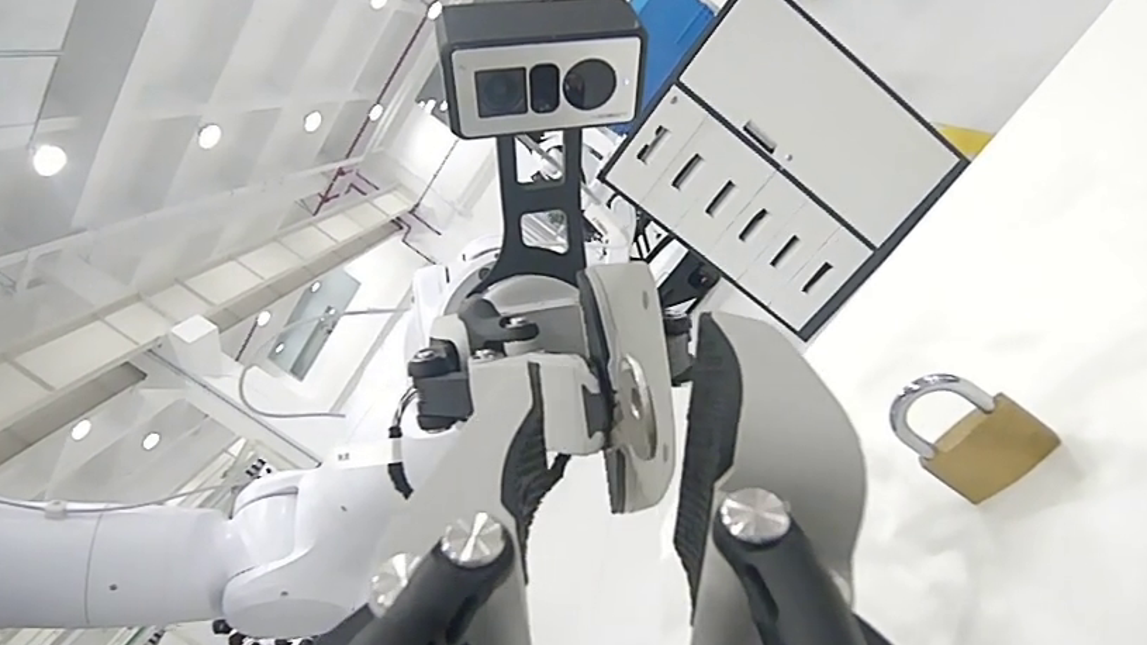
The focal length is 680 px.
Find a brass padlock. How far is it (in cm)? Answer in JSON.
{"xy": [981, 441], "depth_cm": 27.6}
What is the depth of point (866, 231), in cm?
204.7
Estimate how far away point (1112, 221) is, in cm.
30.7
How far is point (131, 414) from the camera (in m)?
4.528
